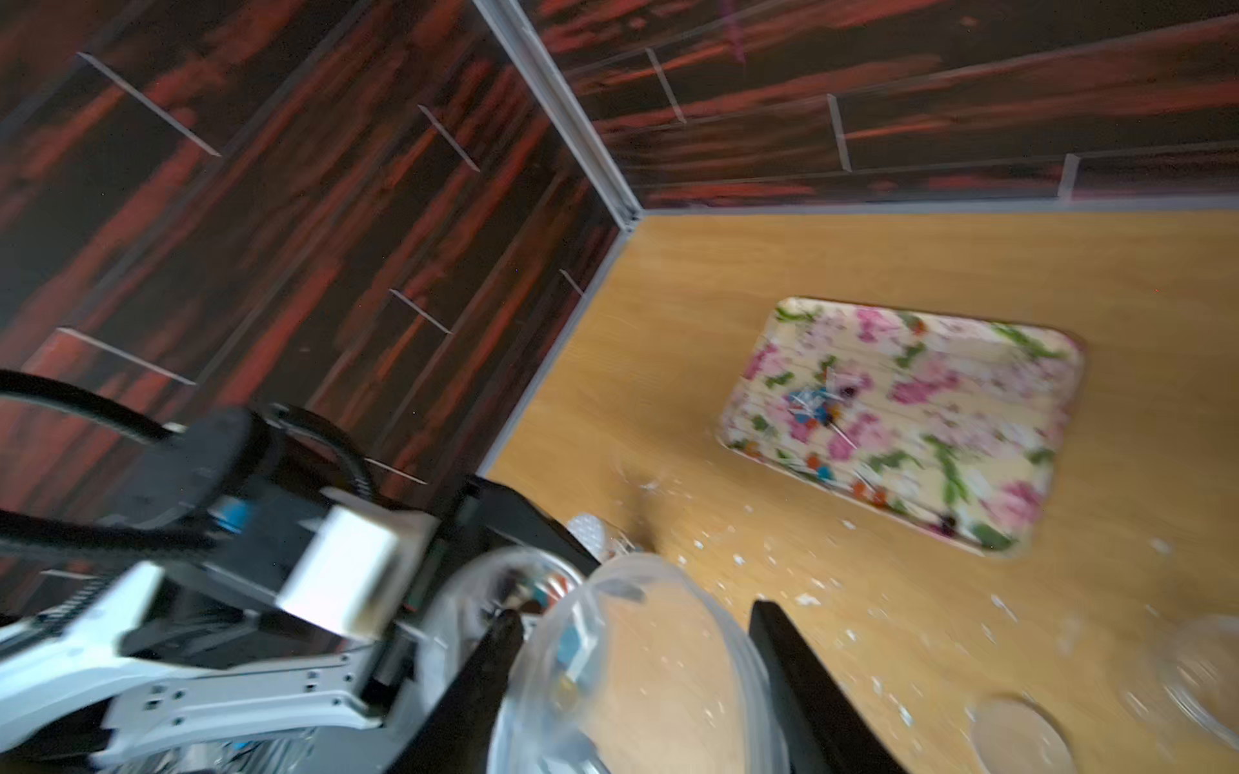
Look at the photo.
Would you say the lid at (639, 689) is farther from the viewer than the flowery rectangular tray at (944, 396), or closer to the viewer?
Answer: closer
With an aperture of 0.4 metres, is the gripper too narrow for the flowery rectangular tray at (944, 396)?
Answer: No.
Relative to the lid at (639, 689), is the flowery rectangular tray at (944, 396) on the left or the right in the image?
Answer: right
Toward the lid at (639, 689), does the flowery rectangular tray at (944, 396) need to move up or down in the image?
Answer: down
